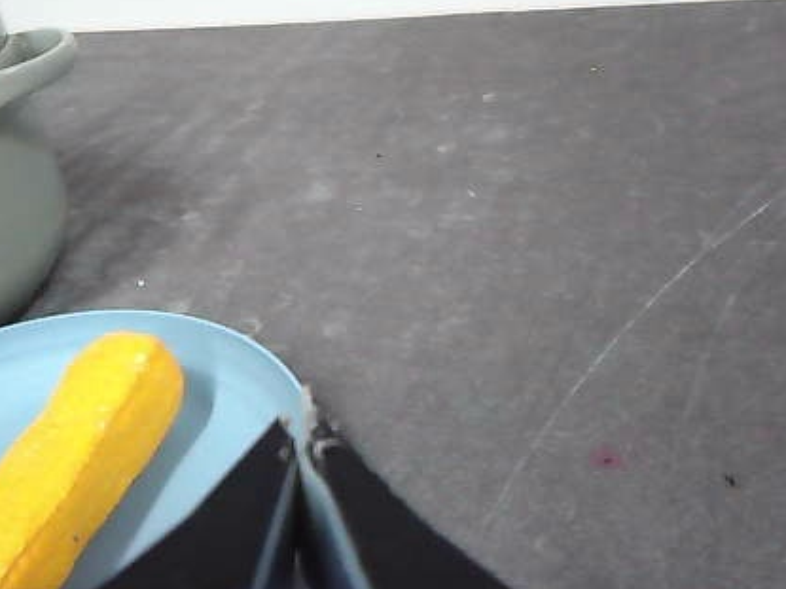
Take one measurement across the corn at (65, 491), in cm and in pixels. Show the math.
True size ≈ 3.8 cm
Endpoints: (10, 449), (105, 522)
Apparent size = sqrt((105 - 10)^2 + (522 - 449)^2) = 120 px
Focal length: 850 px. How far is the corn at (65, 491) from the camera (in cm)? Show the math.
Distance from the camera = focal length * true size / apparent size = 850 * 3.8 / 120 = 26.9 cm
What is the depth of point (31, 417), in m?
0.338
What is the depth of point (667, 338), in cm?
34.0
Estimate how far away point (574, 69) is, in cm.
60.3
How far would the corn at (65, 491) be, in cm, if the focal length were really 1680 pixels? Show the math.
Distance from the camera = focal length * true size / apparent size = 1680 * 3.8 / 120 = 53.2 cm
